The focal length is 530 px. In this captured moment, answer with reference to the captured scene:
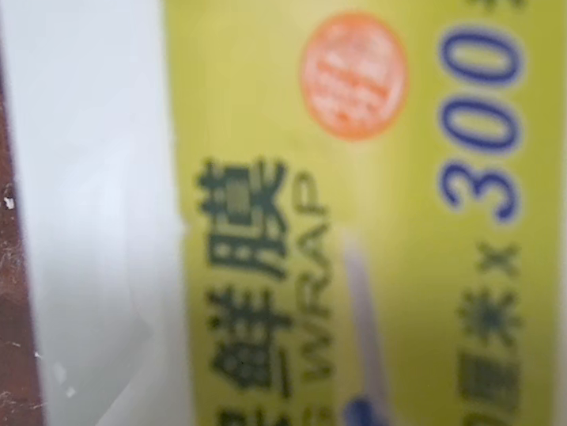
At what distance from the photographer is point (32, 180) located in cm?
7.3

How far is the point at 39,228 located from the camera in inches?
2.89

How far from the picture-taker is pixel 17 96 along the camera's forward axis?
7.1 cm

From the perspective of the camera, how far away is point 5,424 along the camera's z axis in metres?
0.297
